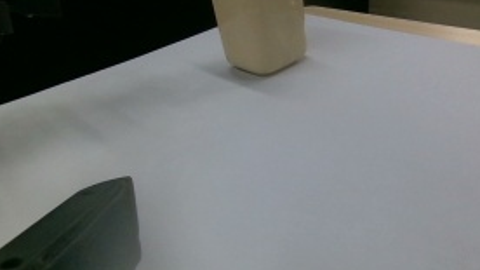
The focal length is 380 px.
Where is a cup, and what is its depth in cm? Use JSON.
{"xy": [258, 14], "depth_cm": 39.5}
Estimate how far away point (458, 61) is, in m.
0.40
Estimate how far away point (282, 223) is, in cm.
25.0
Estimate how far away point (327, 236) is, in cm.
23.5
